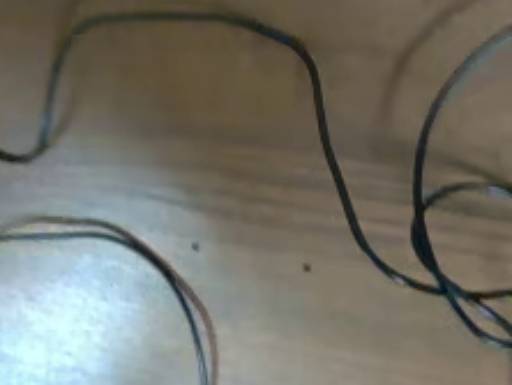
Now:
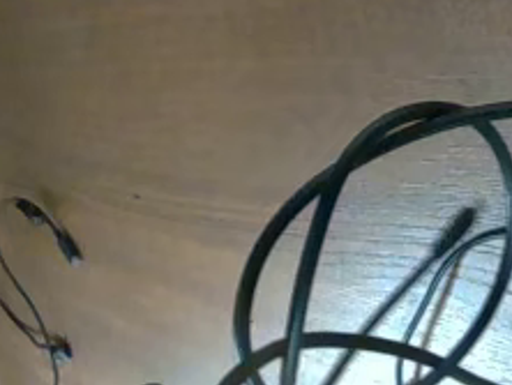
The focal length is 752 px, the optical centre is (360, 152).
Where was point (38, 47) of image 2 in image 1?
out of view
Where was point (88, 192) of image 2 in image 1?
out of view
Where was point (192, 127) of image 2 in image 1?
out of view
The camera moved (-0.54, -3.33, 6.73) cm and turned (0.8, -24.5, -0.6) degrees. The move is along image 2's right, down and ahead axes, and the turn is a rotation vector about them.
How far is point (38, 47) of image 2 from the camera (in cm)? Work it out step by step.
Same point in image 1: out of view, so can't triangulate
Estimated depth ≈ 60.7 cm
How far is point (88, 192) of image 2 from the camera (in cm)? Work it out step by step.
Same point in image 1: out of view, so can't triangulate
Estimated depth ≈ 60.8 cm
